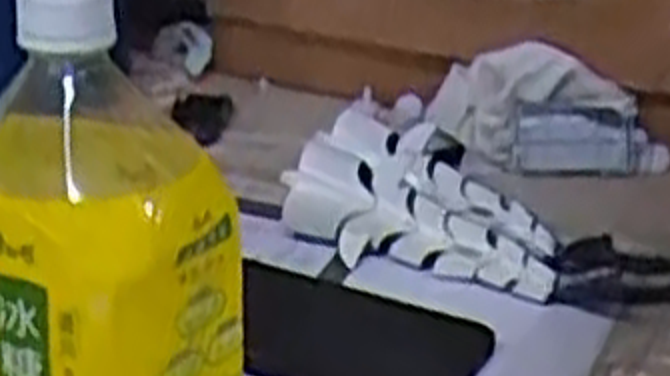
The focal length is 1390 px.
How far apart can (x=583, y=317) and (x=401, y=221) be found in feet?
0.330

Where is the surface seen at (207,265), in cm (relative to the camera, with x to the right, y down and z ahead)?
(-4.3, 2.6, 46.4)

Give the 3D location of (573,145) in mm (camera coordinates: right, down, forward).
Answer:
(140, -25, 824)

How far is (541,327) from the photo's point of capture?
0.662 metres

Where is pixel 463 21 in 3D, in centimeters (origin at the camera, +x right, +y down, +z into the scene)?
(7.6, -10.0, 84.0)

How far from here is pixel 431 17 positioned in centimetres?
85.6

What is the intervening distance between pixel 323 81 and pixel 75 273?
0.497 metres

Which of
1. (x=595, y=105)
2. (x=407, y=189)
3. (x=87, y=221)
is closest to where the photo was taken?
(x=87, y=221)

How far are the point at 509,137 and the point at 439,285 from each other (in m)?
0.171

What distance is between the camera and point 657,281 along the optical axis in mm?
685

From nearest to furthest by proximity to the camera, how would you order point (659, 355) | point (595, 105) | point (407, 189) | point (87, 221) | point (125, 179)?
point (87, 221)
point (125, 179)
point (659, 355)
point (407, 189)
point (595, 105)

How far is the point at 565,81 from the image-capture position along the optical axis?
2.686ft

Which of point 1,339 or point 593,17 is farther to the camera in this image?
point 593,17

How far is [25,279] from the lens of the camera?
43.7 cm

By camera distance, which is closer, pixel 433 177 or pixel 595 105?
pixel 433 177

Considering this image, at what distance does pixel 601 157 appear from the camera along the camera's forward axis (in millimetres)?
826

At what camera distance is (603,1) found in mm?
797

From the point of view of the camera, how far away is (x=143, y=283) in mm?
442

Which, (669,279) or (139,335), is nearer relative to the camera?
(139,335)

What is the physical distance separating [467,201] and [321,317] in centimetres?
13.0

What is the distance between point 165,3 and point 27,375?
0.545 meters

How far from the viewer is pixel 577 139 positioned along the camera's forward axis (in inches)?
32.54

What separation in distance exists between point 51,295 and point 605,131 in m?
0.466
